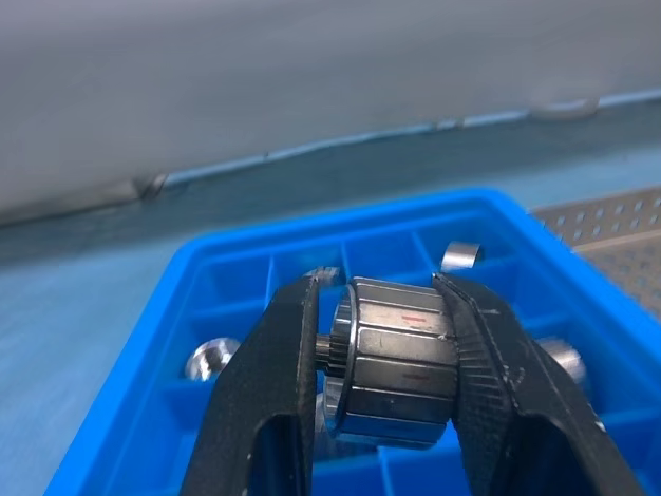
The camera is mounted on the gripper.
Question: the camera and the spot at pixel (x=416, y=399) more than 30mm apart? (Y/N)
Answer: Y.

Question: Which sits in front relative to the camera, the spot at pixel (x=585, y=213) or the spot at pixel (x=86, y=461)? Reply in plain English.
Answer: The spot at pixel (x=585, y=213) and the spot at pixel (x=86, y=461) differ in depth, and the closer of them is the spot at pixel (x=86, y=461).

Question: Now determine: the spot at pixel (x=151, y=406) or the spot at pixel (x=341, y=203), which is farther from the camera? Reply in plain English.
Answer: Between the spot at pixel (x=341, y=203) and the spot at pixel (x=151, y=406), the one that lies farther from the camera is the spot at pixel (x=341, y=203).

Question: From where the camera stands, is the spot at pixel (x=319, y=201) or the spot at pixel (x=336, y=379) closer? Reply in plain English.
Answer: Of the spot at pixel (x=319, y=201) and the spot at pixel (x=336, y=379), the one in front from the camera's view is the spot at pixel (x=336, y=379).

